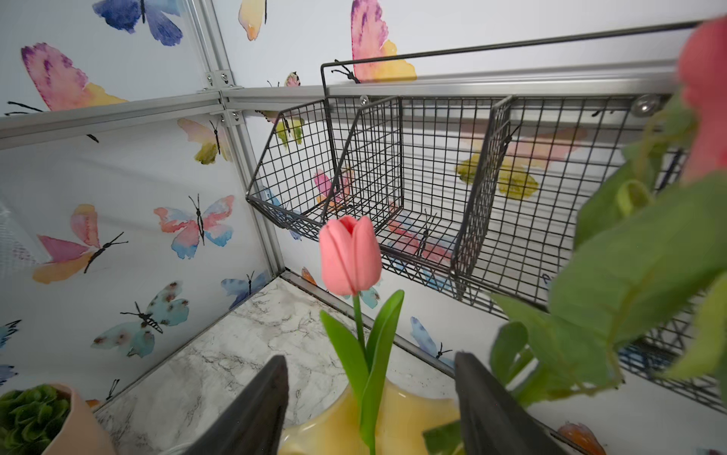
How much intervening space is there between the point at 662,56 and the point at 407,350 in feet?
1.486

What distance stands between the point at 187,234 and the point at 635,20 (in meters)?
0.661

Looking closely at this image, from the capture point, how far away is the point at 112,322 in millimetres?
444

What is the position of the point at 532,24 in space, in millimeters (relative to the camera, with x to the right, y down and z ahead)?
(145, -163, 220)

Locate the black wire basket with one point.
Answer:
[393,177]

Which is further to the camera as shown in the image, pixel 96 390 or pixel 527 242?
pixel 96 390

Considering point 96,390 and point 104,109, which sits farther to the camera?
point 96,390

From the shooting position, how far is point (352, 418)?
0.559 feet

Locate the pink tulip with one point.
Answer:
(350, 256)

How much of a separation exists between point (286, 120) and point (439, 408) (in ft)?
1.422

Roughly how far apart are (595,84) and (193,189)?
23.46 inches

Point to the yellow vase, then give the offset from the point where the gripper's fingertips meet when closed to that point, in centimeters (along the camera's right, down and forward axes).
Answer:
(405,417), offset (2.7, 7.1, 7.8)

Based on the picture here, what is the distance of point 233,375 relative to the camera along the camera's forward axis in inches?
17.32

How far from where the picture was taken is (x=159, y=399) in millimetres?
414

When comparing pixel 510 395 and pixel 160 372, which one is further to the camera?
pixel 160 372

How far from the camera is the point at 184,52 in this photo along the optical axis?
433 millimetres

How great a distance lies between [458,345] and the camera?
0.415 meters

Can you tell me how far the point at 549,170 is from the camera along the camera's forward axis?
253 millimetres

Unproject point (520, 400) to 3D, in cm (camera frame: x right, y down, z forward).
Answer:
(6.9, 7.2, 11.3)

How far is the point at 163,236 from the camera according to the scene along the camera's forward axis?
47.6cm
